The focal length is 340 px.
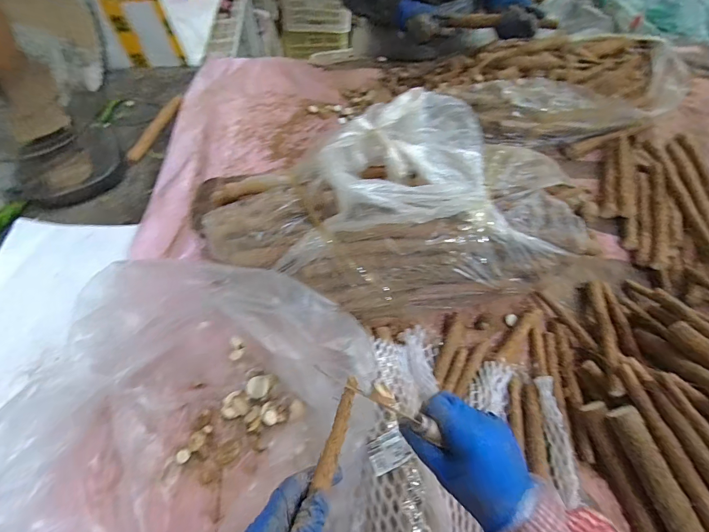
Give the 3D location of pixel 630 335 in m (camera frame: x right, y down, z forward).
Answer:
(0.462, 0.116, 0.564)

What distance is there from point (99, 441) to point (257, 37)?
1.53m

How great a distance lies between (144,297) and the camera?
1.750ft

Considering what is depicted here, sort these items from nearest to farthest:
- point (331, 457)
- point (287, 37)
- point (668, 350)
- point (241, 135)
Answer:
point (331, 457), point (668, 350), point (241, 135), point (287, 37)

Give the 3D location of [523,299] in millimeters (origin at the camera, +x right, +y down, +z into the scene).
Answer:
(304, 60, 607)

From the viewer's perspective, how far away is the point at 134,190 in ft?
2.52

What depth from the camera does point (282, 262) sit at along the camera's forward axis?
510 mm

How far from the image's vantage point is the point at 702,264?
0.60 meters

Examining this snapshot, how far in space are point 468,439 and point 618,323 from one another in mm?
458

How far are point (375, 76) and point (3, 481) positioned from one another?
3.360 ft

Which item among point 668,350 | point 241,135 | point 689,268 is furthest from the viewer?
point 241,135

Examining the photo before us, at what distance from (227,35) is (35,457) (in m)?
1.25

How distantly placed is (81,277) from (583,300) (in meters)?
0.96

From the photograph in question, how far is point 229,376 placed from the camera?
559 mm

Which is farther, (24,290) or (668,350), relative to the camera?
(24,290)

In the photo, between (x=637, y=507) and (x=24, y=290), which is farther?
(x=24, y=290)

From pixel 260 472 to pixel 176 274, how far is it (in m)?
0.32

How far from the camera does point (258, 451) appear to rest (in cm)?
48.9

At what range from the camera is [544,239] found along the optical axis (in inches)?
19.88

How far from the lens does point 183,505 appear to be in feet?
1.48

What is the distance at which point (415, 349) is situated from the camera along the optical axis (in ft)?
1.77

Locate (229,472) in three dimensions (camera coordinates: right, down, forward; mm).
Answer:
(-177, 291, 476)

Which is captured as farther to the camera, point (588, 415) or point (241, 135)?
point (241, 135)
